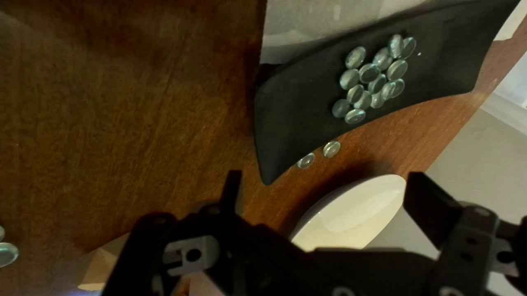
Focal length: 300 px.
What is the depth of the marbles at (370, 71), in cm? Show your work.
Physical span: about 1.7 cm
Endpoints: (359, 77), (378, 67)
Apparent span = sqrt((378 - 359)^2 + (77 - 67)^2) = 21 px
Distance = focal length * physical span / apparent span = 300 * 1.7 / 21 = 24.3 cm
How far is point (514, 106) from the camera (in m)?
1.451
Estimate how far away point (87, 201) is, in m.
0.214
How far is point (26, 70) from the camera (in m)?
0.148
